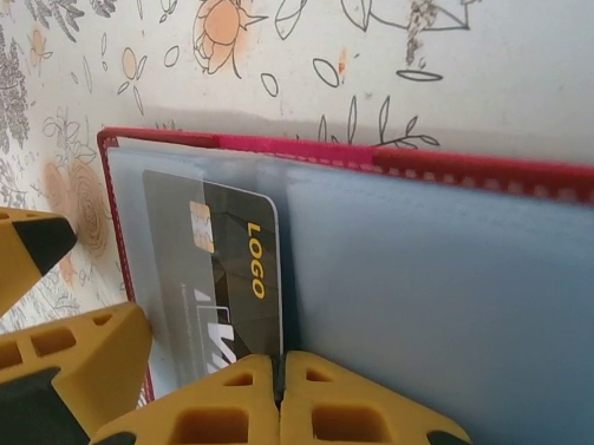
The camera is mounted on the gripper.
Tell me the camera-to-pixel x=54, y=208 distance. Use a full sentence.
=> Relative to the camera, pixel x=54, y=208 sits at a depth of 224 mm.
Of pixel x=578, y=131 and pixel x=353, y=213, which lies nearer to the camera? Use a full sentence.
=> Looking at pixel x=578, y=131 and pixel x=353, y=213, what sits nearer the lens is pixel x=578, y=131.
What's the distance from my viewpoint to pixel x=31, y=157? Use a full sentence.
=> Pixel x=31, y=157 lies at roughly 239 mm from the camera.
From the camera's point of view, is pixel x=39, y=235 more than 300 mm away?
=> no
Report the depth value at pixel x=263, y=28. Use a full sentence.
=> The camera is separated from pixel x=263, y=28 by 93 mm.
